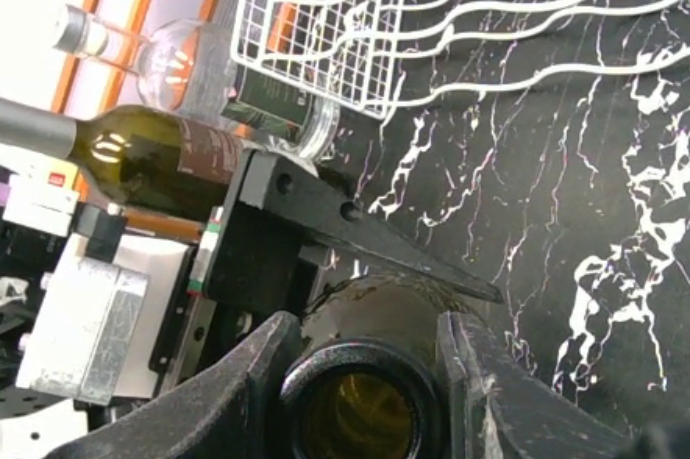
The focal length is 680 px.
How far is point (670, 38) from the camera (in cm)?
40.9
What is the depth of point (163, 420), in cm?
8.5
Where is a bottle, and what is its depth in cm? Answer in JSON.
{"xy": [192, 80], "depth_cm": 52.3}
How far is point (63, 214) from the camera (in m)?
0.225
